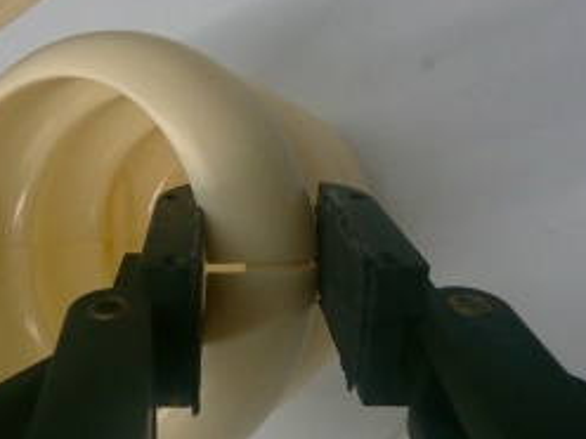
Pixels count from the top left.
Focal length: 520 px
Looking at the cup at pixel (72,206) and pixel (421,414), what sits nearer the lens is pixel (421,414).
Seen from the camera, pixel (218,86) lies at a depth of 9.5 cm.
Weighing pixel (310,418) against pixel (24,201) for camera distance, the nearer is pixel (24,201).
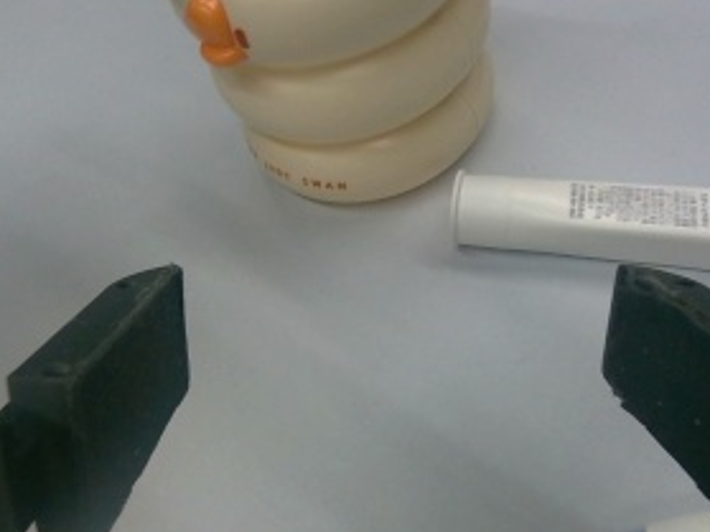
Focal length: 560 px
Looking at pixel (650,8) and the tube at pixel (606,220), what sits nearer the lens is the tube at pixel (606,220).
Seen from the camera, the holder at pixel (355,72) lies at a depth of 16.4 cm.
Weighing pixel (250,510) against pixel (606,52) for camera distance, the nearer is pixel (250,510).
